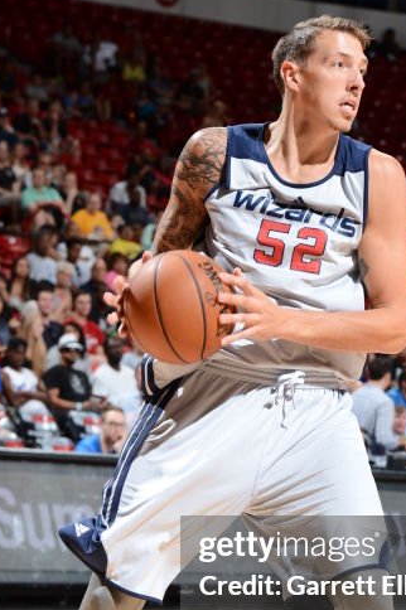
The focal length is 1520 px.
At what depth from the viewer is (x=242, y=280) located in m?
3.60

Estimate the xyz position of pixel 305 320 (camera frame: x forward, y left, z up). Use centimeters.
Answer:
(365, -25, -4)

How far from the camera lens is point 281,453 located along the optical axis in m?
3.74

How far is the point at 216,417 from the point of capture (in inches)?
148

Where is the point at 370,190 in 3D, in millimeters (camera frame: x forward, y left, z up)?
(3919, -431, 295)

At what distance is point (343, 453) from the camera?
12.4ft

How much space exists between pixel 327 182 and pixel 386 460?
8161 mm

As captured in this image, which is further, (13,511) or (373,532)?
(13,511)

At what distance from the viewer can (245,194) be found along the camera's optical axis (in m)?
3.88

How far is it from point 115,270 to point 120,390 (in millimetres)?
2205

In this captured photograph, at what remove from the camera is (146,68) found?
71.4 feet

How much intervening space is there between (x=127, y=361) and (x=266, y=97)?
35.9 ft

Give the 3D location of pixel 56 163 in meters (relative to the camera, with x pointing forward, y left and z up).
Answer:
(17.30, 1.65, 1.60)

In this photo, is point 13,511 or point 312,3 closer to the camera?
point 13,511

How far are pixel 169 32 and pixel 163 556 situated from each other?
68.2ft

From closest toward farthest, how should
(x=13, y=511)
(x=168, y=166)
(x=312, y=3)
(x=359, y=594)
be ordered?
(x=359, y=594) → (x=13, y=511) → (x=168, y=166) → (x=312, y=3)

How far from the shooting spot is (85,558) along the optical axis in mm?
3707

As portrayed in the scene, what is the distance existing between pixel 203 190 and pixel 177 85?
722 inches

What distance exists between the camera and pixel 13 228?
15.5m

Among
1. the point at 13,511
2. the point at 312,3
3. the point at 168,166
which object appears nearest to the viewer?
the point at 13,511

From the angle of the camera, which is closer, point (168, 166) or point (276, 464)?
point (276, 464)

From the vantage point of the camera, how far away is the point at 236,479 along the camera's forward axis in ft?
12.2

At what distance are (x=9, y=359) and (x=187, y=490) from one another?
8.08 meters
